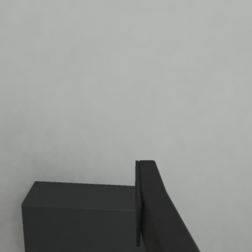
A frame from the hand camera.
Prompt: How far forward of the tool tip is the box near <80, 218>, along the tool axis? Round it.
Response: 9 cm

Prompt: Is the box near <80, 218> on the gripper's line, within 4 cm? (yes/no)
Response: No

